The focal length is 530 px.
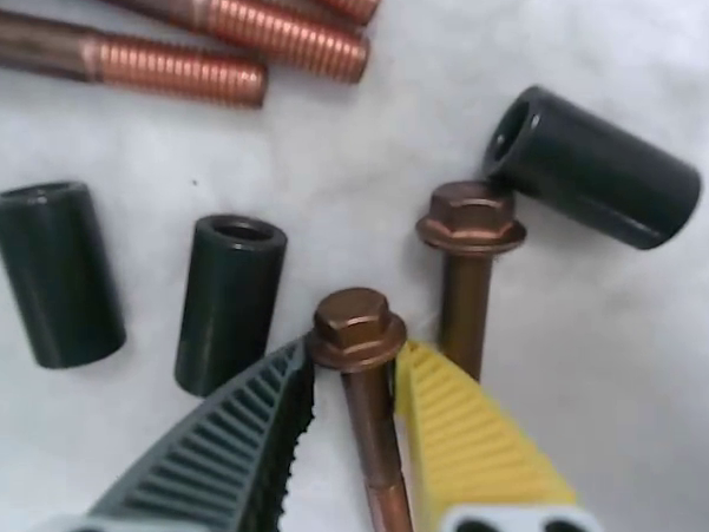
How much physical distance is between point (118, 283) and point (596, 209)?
104 millimetres

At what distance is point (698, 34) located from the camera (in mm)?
107

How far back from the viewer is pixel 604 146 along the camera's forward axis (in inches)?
3.91

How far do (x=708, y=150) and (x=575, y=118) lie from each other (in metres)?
0.038

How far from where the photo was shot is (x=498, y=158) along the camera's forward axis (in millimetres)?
108

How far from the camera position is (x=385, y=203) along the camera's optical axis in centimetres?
12.0

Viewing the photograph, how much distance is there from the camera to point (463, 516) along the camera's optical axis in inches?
3.01

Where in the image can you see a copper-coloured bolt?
(367, 444)

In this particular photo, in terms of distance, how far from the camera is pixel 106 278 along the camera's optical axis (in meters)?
0.116

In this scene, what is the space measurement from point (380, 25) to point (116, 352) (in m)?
0.091

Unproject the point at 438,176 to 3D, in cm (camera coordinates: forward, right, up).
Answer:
(11.8, 1.9, 2.0)

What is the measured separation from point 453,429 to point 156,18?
0.095 m

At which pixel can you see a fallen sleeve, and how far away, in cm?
(591, 164), 10.0 cm

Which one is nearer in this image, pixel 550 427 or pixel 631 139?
pixel 631 139

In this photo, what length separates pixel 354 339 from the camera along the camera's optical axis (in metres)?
0.109

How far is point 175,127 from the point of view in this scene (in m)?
0.111

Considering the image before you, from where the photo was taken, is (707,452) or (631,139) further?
(707,452)

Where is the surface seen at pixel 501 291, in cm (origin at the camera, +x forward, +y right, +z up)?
(12.7, 3.5, -0.6)

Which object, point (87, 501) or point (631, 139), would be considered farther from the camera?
point (87, 501)
